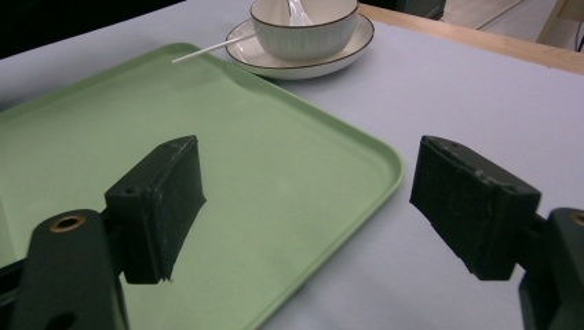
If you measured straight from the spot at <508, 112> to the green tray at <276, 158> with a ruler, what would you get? 21.4 centimetres
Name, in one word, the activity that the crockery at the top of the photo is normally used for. Eating
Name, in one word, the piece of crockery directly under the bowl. Saucer
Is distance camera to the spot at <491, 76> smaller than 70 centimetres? yes
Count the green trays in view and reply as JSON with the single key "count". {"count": 1}
